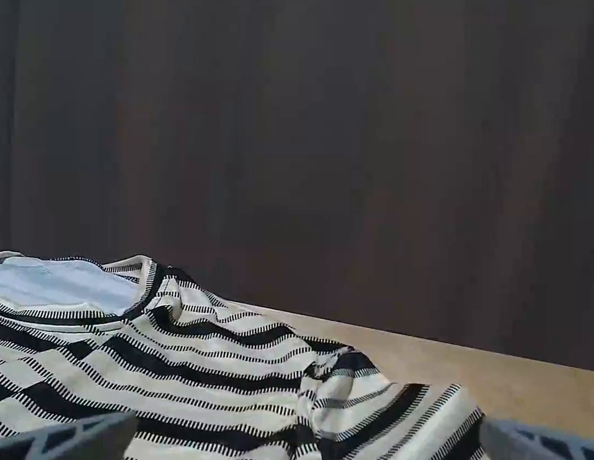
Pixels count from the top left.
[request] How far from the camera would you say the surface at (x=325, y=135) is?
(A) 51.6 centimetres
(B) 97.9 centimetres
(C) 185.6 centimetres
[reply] (B)
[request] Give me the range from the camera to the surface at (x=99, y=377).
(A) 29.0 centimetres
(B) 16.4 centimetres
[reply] (A)
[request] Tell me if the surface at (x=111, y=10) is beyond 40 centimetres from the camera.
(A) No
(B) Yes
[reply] (B)
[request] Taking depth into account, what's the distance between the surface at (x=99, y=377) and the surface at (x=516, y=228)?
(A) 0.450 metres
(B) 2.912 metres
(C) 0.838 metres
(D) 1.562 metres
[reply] (C)
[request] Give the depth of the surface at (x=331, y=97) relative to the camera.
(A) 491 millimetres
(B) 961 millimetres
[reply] (B)
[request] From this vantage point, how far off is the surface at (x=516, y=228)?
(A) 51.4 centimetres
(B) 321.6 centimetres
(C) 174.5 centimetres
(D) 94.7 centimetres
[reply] (D)
